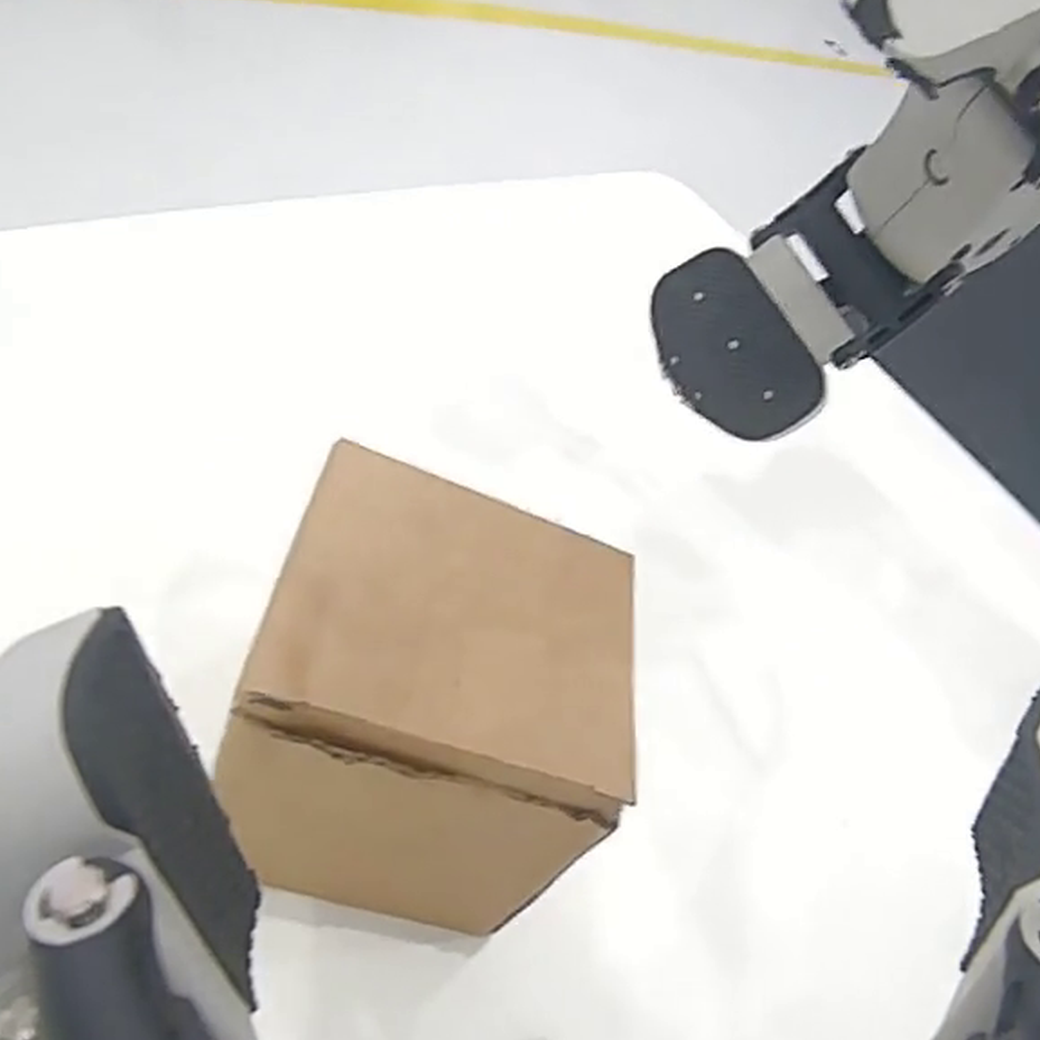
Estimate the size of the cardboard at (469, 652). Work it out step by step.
Actual size ≈ 10.8 cm
Edges: (368, 909), (525, 513)
Size in pixels = sqrt((525 - 368)^2 + (909 - 513)^2) = 426 px
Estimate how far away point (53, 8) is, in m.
1.476
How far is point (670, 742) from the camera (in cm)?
31.1
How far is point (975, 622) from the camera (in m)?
0.450
